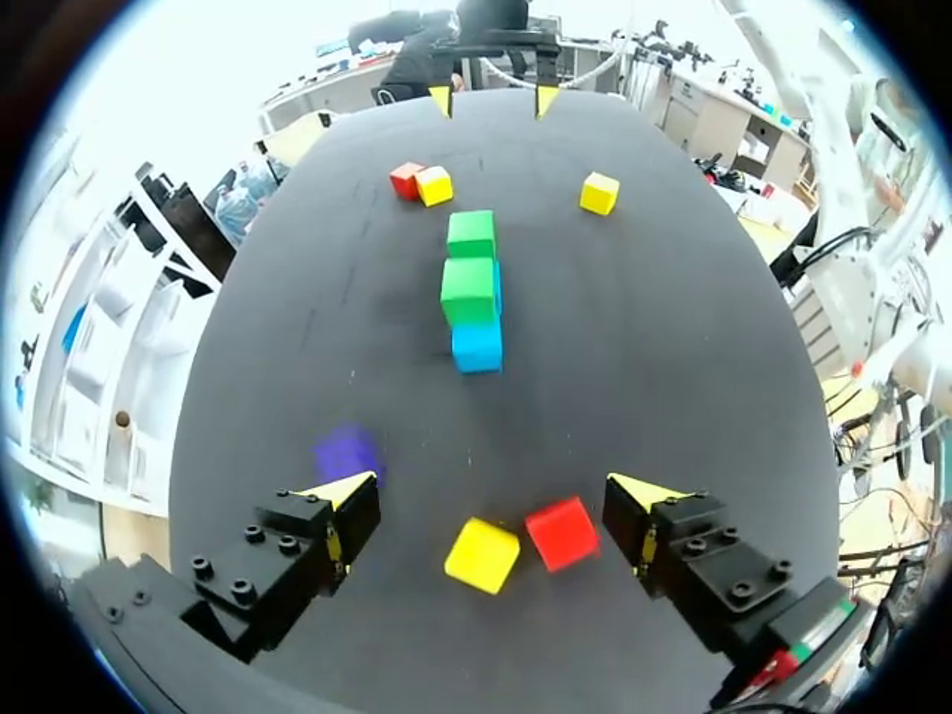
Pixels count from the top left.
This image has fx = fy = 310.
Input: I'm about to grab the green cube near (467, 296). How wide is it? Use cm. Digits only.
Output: 2.9
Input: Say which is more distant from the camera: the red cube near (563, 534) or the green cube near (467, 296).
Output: green cube
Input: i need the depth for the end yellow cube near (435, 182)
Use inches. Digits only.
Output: 11.0
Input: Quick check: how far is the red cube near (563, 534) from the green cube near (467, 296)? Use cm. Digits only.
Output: 13.9
